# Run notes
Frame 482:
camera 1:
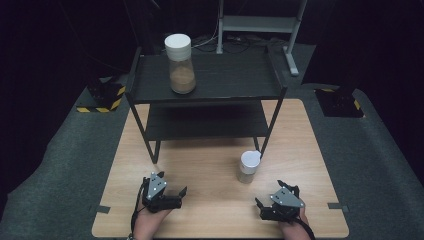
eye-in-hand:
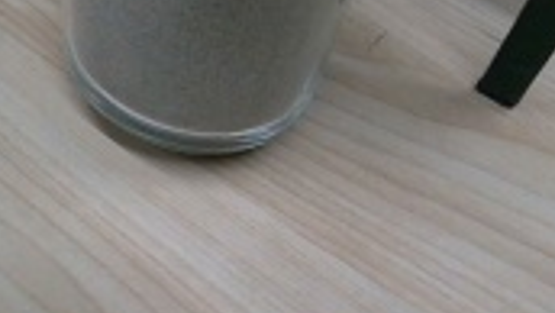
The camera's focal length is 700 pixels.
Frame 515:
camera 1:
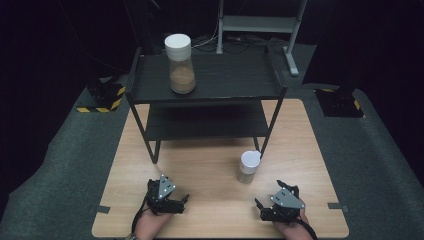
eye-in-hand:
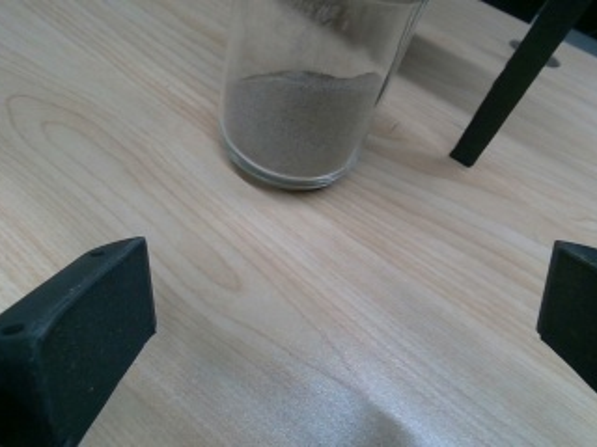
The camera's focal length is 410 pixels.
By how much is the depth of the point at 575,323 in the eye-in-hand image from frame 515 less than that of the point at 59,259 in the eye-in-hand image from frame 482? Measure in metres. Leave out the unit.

0.047

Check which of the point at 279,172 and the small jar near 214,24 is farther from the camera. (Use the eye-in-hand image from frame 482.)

point at 279,172

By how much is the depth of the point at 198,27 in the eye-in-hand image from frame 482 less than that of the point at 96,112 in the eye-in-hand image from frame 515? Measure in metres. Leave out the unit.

0.029

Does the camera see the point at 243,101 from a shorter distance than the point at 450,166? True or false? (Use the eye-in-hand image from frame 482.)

True

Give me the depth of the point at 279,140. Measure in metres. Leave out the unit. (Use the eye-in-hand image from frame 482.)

0.162

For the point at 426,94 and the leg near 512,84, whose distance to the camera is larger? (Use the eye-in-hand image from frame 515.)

point at 426,94

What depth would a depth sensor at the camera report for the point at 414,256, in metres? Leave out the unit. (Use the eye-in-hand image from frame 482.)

0.148

